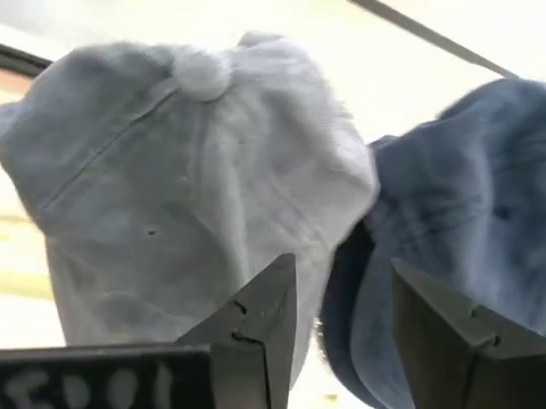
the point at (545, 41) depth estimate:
201.3 centimetres.
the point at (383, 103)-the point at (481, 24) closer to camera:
The point at (383, 103).
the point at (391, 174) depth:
21.9 centimetres.
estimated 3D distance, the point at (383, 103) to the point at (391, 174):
174.0 centimetres.
